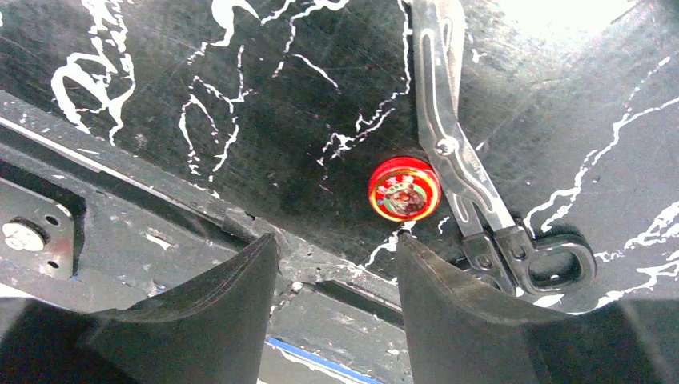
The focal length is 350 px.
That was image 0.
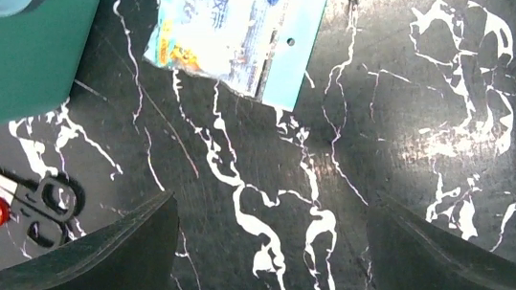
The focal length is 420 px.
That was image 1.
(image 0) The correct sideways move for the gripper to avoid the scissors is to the left.
